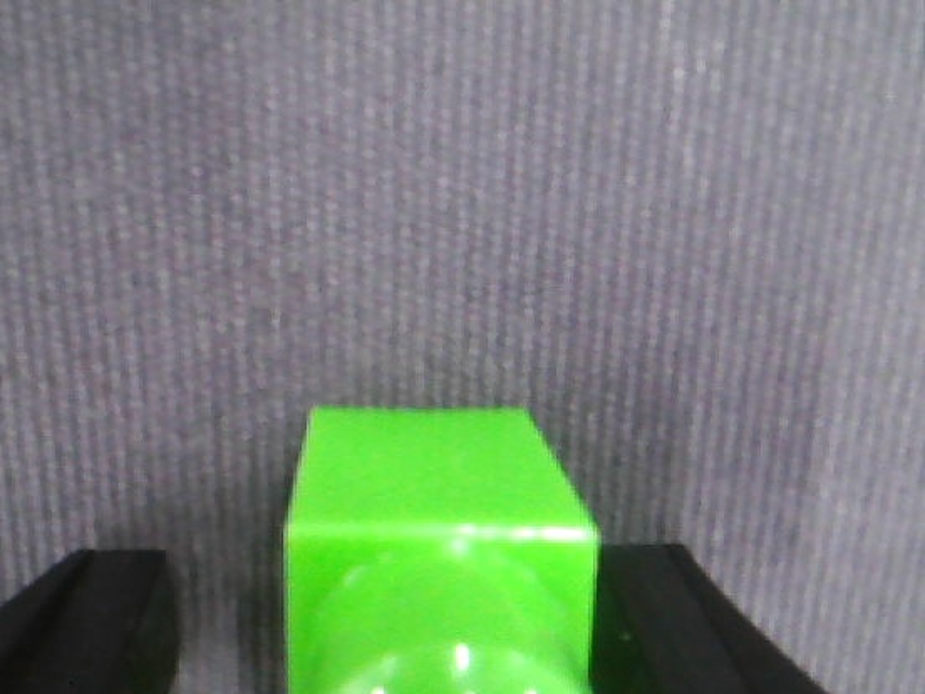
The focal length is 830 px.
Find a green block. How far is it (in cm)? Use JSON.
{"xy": [443, 540], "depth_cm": 8.5}
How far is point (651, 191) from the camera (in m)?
0.10
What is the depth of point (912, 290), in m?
0.11
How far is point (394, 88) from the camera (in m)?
0.10
